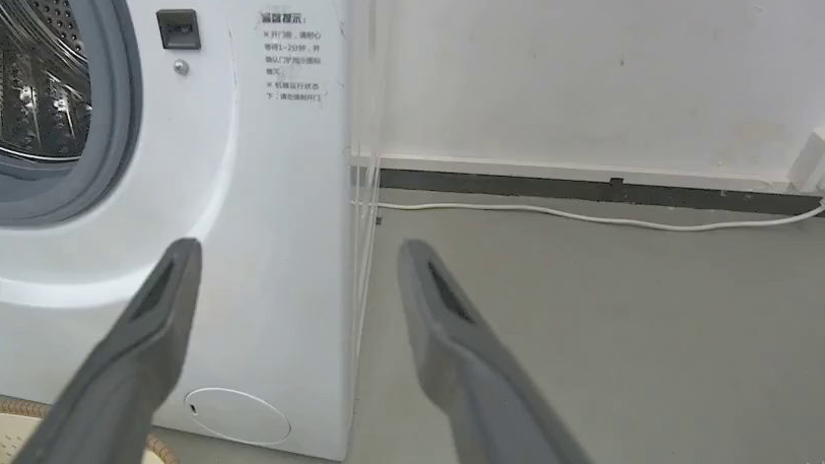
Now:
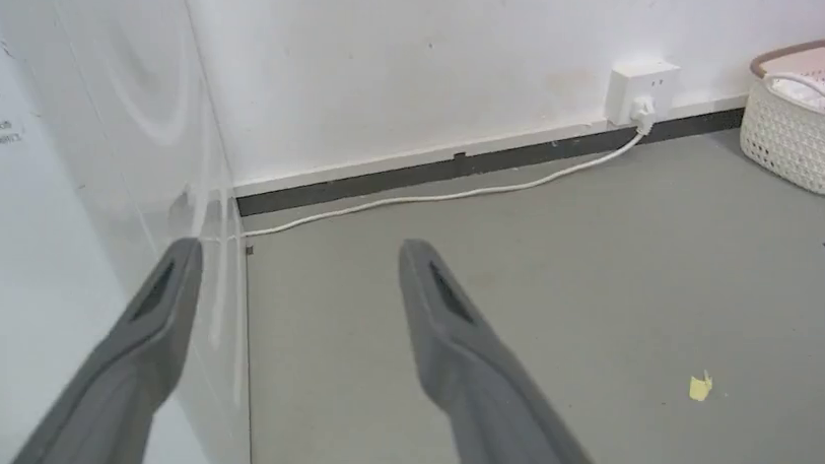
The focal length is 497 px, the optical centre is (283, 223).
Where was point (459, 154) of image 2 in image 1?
[615, 179]
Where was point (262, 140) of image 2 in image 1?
[419, 119]
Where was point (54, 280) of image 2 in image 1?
[290, 215]
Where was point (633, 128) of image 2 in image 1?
[817, 198]
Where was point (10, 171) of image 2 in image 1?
[299, 122]
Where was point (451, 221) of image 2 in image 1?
[588, 244]
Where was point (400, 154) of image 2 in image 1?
[553, 165]
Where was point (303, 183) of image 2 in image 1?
[447, 169]
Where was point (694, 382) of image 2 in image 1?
out of view
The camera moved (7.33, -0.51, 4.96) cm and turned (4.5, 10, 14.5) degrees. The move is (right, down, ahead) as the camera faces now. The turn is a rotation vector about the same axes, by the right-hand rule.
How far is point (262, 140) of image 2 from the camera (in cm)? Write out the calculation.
Match in image 1: (419, 119)
Lens distortion: small
With the camera's turn undone = (419, 119) rotated by (-4.5, -10, -14.5) degrees = (305, 142)
Shift in x = 305 - 262 = 43 px
Pixels from centre = 305 - 283 = 22 px
Depth = (focal length * move right - pixels from centre * move ahead) / shift = (497 * 7.33 - 22 * 4.96) / 43 = (3643.01 - 109.12) / 43 = 3533.89 / 43 = 82.2 cm
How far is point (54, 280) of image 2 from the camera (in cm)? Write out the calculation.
Match in image 1: (290, 215)
Lens distortion: small
With the camera's turn undone = (290, 215) rotated by (-4.5, -10, -14.5) degrees = (206, 263)
Shift in x = 206 - 54 = 152 px
Pixels from centre = 206 - 283 = -77 px
Depth = (focal length * move right - pixels from centre * move ahead) / shift = (497 * 7.33 - (-77) * 4.96) / 152 = (3643.01 - (-381.92)) / 152 = 4024.93 / 152 = 26.5 cm
